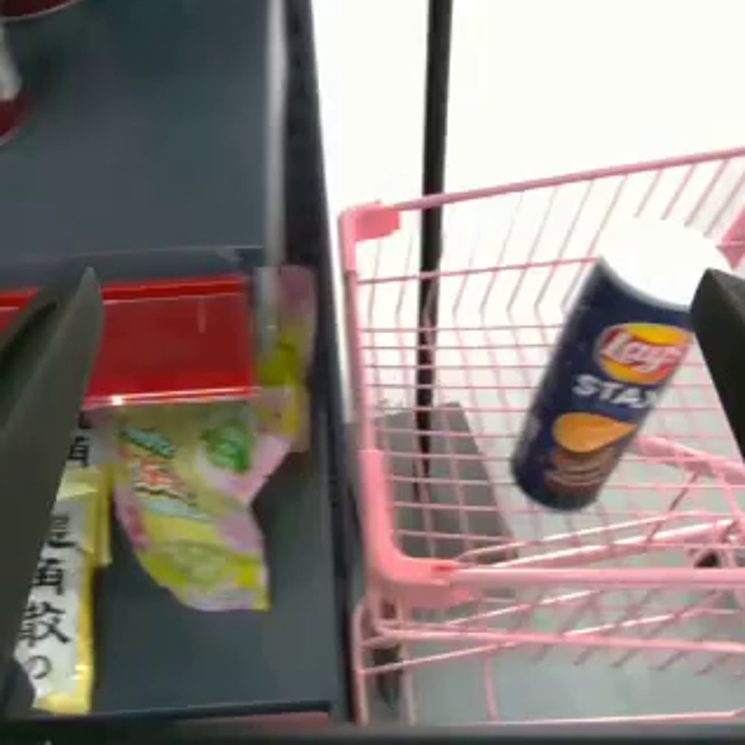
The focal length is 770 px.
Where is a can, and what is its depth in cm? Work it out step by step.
Pixel: (622, 350)
Edge pixels: (559, 339), (660, 388)
Span in the image = √((660 − 559)² + (388 − 339)²) = 112 px
True span ≈ 5.9 cm
Distance = focal length × true span ÷ span in the image = 770 × 5.9 ÷ 112 = 40.6 cm
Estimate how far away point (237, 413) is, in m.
0.454
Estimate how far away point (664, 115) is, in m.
1.876
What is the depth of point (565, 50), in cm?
208.9
